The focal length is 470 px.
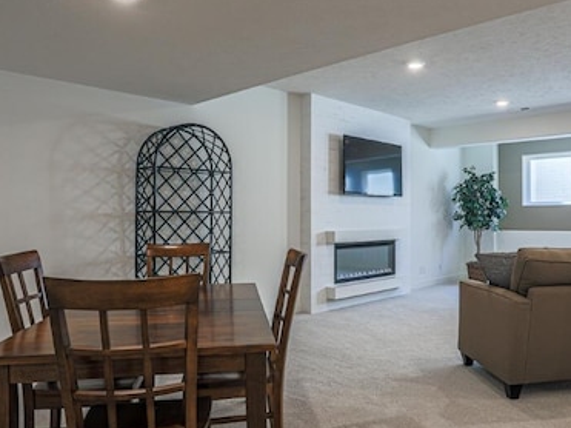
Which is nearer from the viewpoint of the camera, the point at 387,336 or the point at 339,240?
the point at 387,336

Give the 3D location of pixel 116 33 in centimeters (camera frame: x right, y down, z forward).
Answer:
(-94, -103, 286)

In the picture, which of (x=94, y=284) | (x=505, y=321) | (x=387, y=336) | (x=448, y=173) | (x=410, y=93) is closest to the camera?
(x=94, y=284)

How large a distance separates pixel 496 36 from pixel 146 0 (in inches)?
102

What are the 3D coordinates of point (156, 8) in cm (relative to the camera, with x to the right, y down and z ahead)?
(-63, -103, 249)

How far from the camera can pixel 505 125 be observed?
627 cm

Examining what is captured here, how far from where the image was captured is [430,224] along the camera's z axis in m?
7.32

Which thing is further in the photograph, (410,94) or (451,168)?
(451,168)

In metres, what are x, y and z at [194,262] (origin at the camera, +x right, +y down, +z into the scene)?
(-0.82, 0.46, 4.58)

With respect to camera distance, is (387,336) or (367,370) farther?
(387,336)

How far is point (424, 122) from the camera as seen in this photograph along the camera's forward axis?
22.3 feet

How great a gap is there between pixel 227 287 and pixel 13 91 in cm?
236

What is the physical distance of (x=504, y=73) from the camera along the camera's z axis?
4414mm

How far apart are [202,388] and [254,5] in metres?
1.80

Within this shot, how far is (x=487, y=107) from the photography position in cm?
582

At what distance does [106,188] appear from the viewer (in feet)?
13.8

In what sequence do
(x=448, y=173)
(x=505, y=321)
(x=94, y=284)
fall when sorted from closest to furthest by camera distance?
(x=94, y=284), (x=505, y=321), (x=448, y=173)

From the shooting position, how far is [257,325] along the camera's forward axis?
180 cm

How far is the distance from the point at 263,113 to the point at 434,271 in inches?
157

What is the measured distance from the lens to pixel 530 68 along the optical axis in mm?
4230

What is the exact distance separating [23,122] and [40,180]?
44cm

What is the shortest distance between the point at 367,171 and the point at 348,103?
87 centimetres

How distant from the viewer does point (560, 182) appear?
7265mm
